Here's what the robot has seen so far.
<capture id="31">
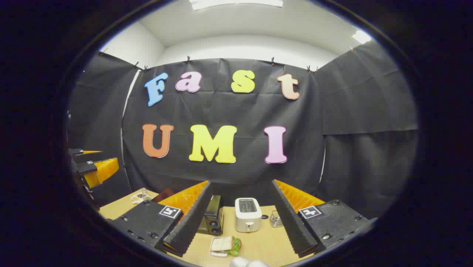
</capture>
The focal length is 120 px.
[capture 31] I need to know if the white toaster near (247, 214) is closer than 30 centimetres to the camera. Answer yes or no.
no
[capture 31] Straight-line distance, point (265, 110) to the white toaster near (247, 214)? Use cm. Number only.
77.5
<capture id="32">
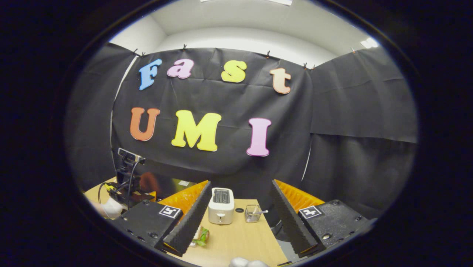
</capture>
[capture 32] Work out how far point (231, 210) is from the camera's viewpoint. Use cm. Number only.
43.4
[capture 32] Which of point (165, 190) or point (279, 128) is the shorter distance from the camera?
point (165, 190)
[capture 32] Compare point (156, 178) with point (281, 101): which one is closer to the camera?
point (156, 178)
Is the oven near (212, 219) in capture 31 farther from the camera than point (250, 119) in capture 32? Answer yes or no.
no
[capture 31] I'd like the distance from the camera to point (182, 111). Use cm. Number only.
84.5
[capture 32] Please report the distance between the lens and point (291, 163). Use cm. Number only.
84.1
